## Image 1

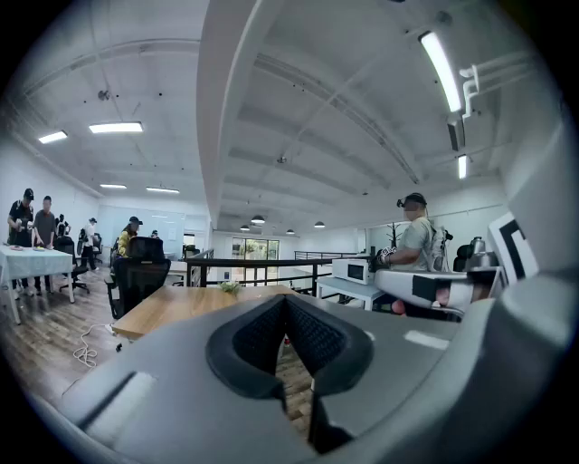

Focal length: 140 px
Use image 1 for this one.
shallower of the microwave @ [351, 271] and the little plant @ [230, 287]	little plant
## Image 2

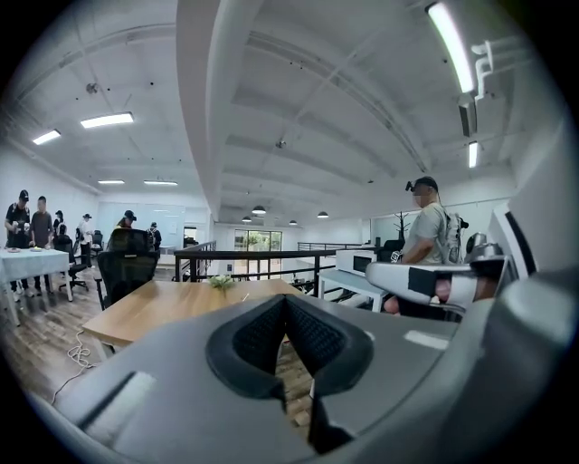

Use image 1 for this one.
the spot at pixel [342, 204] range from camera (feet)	22.2
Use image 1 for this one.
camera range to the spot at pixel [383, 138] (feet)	7.3
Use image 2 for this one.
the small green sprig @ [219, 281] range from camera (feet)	3.3
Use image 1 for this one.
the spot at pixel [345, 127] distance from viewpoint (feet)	7.9
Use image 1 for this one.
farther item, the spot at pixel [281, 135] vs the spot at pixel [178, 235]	spot at pixel [178, 235]
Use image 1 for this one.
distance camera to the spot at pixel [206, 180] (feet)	6.5
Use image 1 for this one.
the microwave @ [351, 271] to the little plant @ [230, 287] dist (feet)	4.7
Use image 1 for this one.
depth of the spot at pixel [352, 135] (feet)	8.6
